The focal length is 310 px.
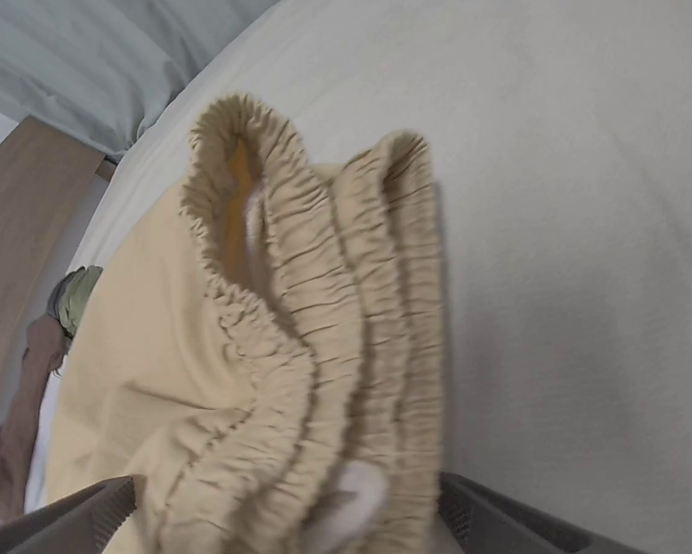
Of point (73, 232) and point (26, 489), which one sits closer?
point (26, 489)

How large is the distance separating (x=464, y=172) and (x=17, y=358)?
3.537 feet

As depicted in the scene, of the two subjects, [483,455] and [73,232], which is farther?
[73,232]

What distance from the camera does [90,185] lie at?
0.98 metres

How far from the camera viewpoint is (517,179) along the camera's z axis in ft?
0.33

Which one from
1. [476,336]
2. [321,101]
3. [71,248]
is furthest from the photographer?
[71,248]

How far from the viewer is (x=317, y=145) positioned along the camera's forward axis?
18.3cm

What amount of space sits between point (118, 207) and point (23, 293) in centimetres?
50.6

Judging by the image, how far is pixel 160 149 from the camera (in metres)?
0.57

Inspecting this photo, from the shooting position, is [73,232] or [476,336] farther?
[73,232]

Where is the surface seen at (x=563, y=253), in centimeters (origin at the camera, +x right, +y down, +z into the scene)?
(6.2, -0.8, 8.4)

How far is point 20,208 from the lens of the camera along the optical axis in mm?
710

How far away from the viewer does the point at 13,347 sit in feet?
1.85

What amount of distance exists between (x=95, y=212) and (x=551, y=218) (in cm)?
128.4

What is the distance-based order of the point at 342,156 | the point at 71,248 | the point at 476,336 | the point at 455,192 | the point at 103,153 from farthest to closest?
the point at 103,153 > the point at 71,248 > the point at 342,156 > the point at 455,192 > the point at 476,336

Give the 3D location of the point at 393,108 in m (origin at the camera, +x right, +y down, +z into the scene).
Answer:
(0.027, -0.087, 0.159)

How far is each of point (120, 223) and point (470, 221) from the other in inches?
22.84

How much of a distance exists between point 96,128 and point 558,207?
1509 millimetres

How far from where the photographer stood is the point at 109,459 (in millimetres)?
85

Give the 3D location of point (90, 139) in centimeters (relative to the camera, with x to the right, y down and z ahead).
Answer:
(-100.5, -61.3, 99.2)

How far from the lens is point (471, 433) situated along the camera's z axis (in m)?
0.08

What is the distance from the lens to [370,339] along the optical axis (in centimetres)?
8.1

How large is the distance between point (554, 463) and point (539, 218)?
67 mm
